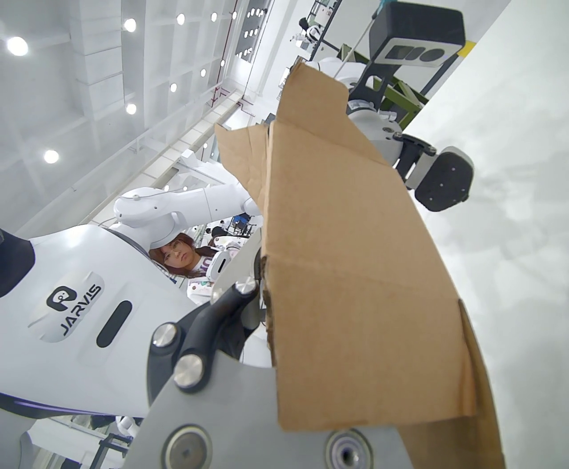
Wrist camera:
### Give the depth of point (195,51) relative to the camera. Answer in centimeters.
~494.7 centimeters.

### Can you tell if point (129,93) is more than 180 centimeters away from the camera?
Yes.

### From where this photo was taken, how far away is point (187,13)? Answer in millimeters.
~4164 millimeters.

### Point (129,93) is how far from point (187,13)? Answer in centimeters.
~209.8 centimeters.

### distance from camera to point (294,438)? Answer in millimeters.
~44 millimeters.

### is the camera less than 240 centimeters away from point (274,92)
No.

